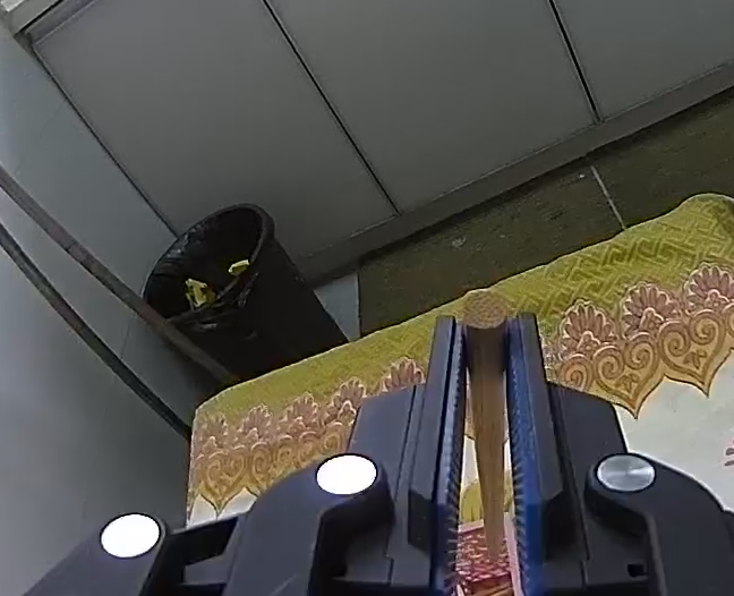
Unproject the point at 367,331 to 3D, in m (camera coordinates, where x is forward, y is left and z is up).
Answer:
(1.263, 0.000, -0.060)

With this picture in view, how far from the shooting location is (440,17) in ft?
3.376

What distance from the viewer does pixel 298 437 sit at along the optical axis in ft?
2.317

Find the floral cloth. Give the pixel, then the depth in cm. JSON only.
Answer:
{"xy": [724, 362], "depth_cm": 51.6}

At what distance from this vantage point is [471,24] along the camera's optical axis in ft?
3.402

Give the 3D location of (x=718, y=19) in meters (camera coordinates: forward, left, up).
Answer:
(1.027, -0.604, 0.471)

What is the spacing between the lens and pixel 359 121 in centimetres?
115.4

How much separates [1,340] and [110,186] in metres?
0.429

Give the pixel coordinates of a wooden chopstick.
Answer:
(488, 419)

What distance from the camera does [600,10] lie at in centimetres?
102.0

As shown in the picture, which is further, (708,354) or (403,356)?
(403,356)

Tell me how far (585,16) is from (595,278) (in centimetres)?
59.7

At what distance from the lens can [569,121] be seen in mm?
1168

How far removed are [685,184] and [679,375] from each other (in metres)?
0.670

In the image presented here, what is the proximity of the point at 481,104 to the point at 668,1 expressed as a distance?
1.211 feet

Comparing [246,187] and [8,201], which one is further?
[246,187]

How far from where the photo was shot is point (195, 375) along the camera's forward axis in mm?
1200

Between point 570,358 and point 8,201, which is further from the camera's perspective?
point 8,201

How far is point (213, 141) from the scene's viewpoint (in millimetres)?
1173
